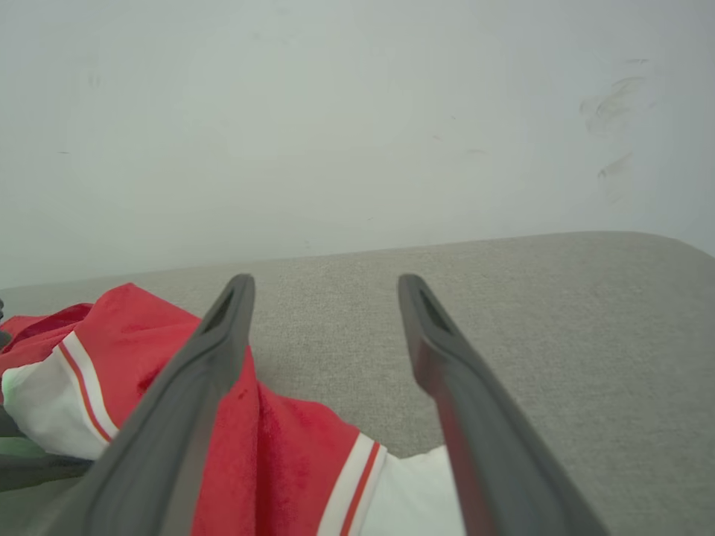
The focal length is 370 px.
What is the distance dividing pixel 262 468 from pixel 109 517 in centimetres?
15.2

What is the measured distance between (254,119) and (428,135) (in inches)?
10.09

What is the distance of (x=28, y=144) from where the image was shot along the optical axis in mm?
536

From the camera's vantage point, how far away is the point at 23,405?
0.20 metres

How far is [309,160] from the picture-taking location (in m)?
0.55

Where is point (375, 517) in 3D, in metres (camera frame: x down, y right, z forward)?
(0.121, 0.008, 0.175)

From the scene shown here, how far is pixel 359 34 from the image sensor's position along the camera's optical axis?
46.9 cm

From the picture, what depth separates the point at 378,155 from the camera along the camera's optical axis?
1.788 feet

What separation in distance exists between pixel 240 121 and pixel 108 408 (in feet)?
1.46

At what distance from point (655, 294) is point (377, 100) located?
15.36 inches

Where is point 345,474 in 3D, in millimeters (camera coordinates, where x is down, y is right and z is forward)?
(106, -6, 185)

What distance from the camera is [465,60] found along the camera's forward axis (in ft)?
1.59

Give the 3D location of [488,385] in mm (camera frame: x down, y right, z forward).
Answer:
(23, 26, 74)

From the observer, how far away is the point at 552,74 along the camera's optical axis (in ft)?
1.61

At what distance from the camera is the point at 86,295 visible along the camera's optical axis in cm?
42.7

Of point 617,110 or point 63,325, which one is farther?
point 617,110

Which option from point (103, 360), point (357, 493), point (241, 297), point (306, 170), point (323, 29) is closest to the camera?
point (241, 297)

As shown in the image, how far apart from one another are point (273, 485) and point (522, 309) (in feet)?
0.78

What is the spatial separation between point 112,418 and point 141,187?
49.5 cm

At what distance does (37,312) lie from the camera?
40.2 cm

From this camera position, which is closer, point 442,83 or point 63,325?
point 63,325

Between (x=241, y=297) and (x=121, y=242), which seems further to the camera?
(x=121, y=242)

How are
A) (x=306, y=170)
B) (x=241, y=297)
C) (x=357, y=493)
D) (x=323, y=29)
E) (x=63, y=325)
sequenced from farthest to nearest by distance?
(x=306, y=170) → (x=323, y=29) → (x=63, y=325) → (x=357, y=493) → (x=241, y=297)
